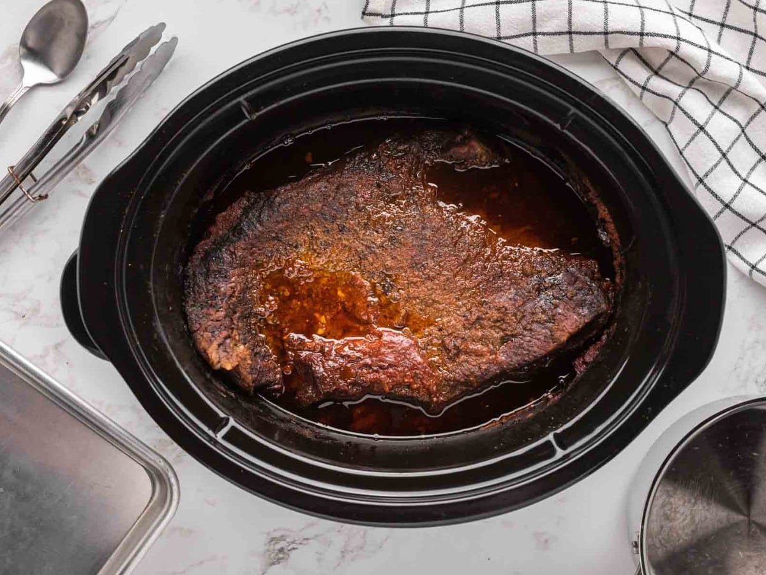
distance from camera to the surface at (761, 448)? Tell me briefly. It's roughly 66.6cm from the lens.
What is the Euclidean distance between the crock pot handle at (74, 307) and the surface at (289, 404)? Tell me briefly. About 15.0cm apart.
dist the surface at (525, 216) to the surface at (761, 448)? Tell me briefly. Somewhere around 21.4cm.
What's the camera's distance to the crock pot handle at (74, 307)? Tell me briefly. 64.5cm, roughly.
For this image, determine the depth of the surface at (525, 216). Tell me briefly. 67.4cm from the camera.
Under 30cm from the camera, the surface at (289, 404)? No.
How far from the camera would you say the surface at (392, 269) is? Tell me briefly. Roughly 67.5cm.
